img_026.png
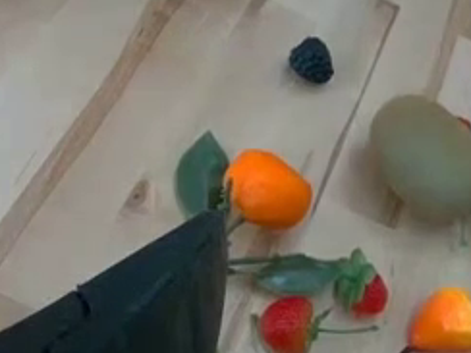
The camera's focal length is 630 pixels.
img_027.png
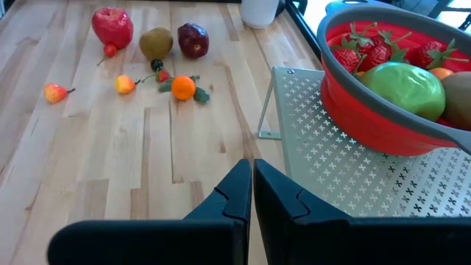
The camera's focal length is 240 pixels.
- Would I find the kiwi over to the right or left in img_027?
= left
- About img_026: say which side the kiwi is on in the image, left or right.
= right
